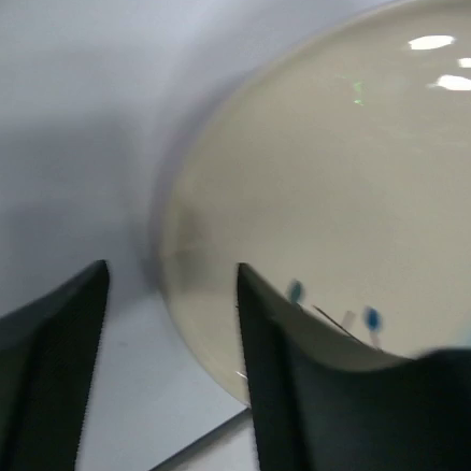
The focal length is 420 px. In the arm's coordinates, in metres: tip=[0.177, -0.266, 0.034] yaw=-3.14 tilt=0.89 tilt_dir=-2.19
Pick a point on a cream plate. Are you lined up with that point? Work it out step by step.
Cream plate: at (364, 173)
Spot straight below the gripper: (133, 251)
Gap right in the image ≈ 0.102 m
Gap up in the image ≈ 0.030 m
Image right, in the arm's axes = (cos(yaw), sin(yaw)) = (cos(-3.14), sin(-3.14)) = (-1.000, -0.002)
Image up, in the arm's axes = (-sin(yaw), cos(yaw)) = (0.002, -1.000)
Move = gap right · image right + gap up · image up = 0.102 · (-1.000, -0.002) + 0.030 · (0.002, -1.000) = (-0.102, -0.030) m
Target = tip + move = (0.177, -0.266) + (-0.102, -0.030) = (0.075, -0.296) m
Length of the move = √((-0.102)² + (-0.030)²) = 0.106 m
Lined up (within 0.02 m)? 0.106 ≥ 0.02, so no
